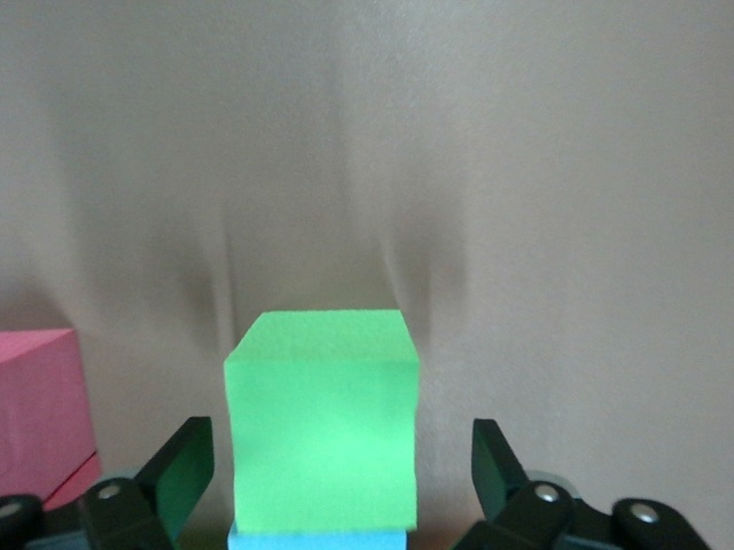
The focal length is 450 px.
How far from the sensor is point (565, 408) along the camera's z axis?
0.206 m

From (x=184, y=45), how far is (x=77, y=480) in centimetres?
18.3

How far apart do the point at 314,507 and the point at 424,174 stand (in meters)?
0.129

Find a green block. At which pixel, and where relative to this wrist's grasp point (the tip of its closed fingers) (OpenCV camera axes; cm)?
(321, 430), offset (-0.4, -1.9, -3.7)

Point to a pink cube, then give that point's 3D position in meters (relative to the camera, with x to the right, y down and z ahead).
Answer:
[40, 413], at (-0.125, 0.050, 0.166)

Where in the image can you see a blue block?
(319, 539)

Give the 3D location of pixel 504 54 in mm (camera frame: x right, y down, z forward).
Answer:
(53, -90, 176)

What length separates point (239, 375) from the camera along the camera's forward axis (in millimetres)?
123

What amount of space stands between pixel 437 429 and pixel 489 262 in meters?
0.080

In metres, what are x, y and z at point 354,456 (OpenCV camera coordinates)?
(-0.005, 0.052, 0.130)

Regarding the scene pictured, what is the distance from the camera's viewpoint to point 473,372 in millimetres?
201

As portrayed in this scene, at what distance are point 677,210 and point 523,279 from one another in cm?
7.3

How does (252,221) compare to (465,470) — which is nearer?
(252,221)

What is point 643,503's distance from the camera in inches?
3.81

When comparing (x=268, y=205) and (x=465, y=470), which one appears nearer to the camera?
(x=268, y=205)

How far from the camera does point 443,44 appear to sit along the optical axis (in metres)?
0.174

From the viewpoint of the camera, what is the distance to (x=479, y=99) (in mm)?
179

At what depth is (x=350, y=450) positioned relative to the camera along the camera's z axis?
0.423ft

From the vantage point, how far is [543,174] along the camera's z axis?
0.609ft

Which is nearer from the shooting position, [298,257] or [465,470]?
[298,257]
